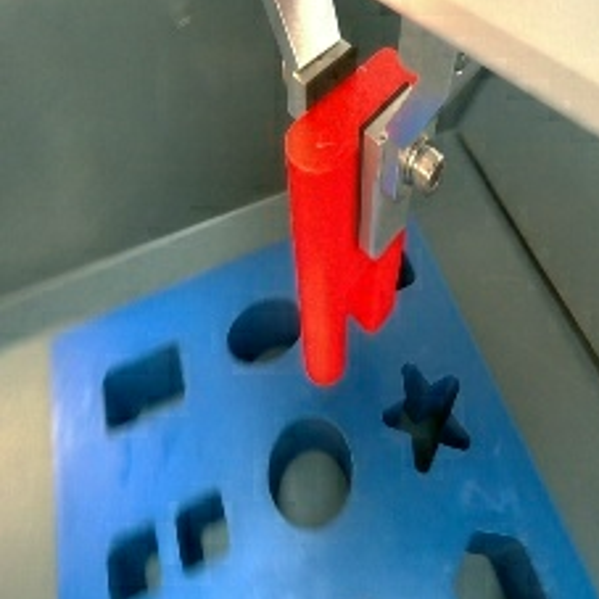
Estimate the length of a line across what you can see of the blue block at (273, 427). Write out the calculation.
True size ~ 24.2 cm
Opposite edges: (54, 427), (513, 427)
Size in the image = 513 - 54 = 459 px
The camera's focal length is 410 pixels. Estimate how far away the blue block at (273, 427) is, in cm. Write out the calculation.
Depth = focal length * true size / size in the image = 410 * 24.2 / 459 = 21.6 cm
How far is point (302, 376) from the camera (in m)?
0.228
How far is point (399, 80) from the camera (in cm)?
13.0
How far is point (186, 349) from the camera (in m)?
0.233
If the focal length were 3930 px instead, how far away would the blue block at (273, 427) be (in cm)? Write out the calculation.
Depth = focal length * true size / size in the image = 3930 * 24.2 / 459 = 207.2 cm
